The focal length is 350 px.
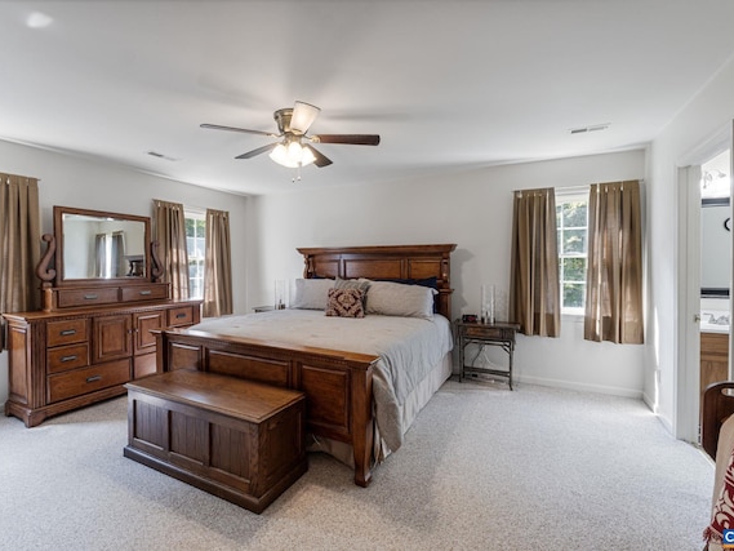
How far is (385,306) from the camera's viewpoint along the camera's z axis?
12.9 ft

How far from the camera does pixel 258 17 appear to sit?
5.28 ft

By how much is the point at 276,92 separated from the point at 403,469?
2.65 m

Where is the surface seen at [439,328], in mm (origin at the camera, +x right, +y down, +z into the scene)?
(735, 545, 3653)

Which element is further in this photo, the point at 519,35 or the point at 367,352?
the point at 367,352

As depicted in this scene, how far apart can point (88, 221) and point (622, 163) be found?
563 cm

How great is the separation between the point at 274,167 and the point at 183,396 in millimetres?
2821

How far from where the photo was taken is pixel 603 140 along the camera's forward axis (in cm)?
336

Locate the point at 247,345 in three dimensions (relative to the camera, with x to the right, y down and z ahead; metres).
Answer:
(-0.90, 0.52, 2.61)

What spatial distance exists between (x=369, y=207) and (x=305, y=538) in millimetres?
3956

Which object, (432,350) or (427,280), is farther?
(427,280)

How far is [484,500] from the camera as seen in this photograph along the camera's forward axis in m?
2.09

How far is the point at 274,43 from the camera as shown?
1.80 meters

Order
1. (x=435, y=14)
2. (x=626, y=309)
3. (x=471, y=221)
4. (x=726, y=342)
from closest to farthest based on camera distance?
(x=435, y=14) → (x=726, y=342) → (x=626, y=309) → (x=471, y=221)

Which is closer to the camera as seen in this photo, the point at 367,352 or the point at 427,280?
the point at 367,352

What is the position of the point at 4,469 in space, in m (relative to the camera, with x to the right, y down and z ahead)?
(-2.45, 1.30, 2.28)

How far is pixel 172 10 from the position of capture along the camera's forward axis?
155 centimetres

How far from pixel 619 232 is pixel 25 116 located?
17.4 ft

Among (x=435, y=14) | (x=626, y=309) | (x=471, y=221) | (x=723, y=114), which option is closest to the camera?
(x=435, y=14)

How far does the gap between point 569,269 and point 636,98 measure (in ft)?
6.34

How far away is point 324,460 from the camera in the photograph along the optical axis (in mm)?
2482

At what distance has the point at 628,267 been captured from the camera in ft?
11.7

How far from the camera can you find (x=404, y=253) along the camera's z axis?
4489 millimetres
